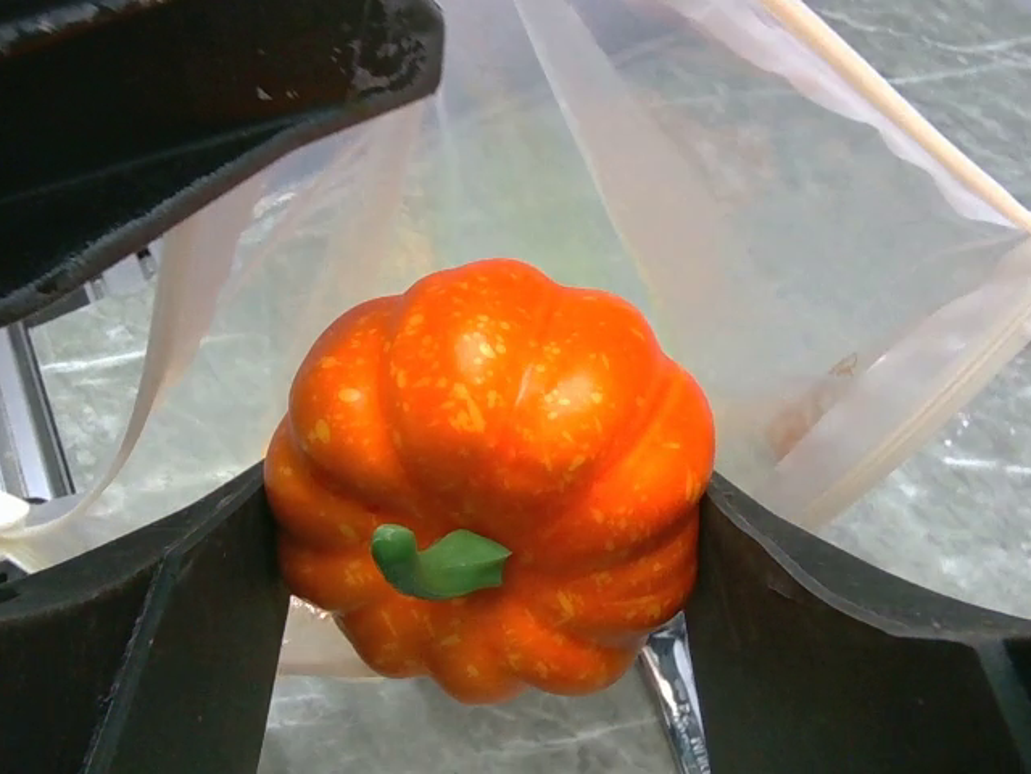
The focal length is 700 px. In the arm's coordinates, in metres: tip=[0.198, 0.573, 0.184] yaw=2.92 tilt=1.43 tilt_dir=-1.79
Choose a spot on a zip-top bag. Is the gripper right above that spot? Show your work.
Zip-top bag: pixel (725, 210)
Going straight down, the gripper lands at: (491, 471)
Error right in the picture ≈ 0.130 m
Error up in the picture ≈ 0.258 m
Picture right, in the arm's axes = (cos(yaw), sin(yaw)) = (cos(2.92), sin(2.92)) = (-0.976, 0.220)
Picture up, in the arm's axes = (-sin(yaw), cos(yaw)) = (-0.220, -0.976)
Move = error right * picture right + error up * picture up = 0.130 * (-0.976, 0.220) + 0.258 * (-0.220, -0.976) = (-0.184, -0.223) m
New position = tip + move = (0.198, 0.573) + (-0.184, -0.223) = (0.014, 0.350) m
Distance to move = sqrt((-0.184)^2 + (-0.223)^2) = 0.289 m
Lined up (within 0.02 m)? 0.289 >= 0.02, so no
